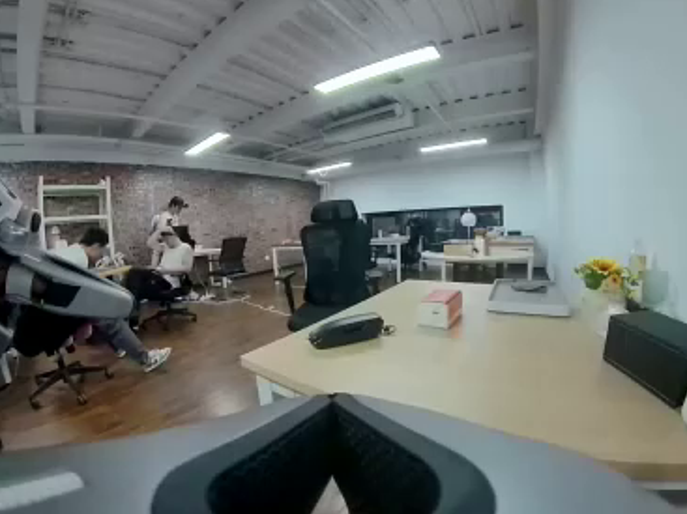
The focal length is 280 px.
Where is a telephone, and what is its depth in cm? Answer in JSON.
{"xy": [349, 333], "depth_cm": 65.3}
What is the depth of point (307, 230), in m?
2.02
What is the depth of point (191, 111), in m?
3.73
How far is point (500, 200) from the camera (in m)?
5.03
